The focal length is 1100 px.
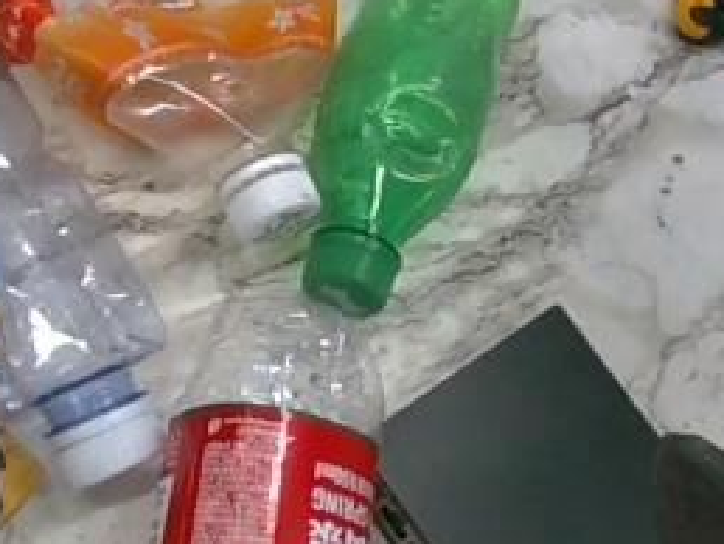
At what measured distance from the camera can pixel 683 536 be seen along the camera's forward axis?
0.134 meters

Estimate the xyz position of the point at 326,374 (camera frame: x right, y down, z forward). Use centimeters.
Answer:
(-1.0, 2.9, 31.4)

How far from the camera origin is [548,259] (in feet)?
1.439

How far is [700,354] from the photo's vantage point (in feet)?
1.457

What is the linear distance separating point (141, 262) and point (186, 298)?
20mm

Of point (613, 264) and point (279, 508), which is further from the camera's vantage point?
point (613, 264)

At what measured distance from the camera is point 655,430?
1.281 feet

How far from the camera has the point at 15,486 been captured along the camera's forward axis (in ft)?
0.976

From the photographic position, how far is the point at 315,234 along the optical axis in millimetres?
370

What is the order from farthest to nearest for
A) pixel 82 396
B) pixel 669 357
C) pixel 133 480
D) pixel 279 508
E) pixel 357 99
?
pixel 669 357 → pixel 357 99 → pixel 133 480 → pixel 82 396 → pixel 279 508

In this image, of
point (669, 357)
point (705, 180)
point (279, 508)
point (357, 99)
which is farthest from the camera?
point (705, 180)

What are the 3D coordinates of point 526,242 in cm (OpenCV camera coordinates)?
(6.5, -1.1, 43.8)

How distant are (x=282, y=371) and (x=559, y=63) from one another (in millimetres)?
243

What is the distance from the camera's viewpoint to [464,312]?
41.4 cm

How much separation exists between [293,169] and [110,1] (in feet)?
0.263

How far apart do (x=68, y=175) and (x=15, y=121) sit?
0.077ft

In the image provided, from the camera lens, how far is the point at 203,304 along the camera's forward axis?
1.243ft

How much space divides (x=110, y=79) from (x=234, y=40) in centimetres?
4.9

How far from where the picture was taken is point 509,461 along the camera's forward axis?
1.196ft

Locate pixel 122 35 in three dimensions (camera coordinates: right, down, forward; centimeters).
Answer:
(-7.5, -7.4, 34.8)

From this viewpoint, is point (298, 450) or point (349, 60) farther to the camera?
point (349, 60)

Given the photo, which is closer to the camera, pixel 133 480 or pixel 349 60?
pixel 133 480

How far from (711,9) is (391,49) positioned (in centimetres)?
19.9
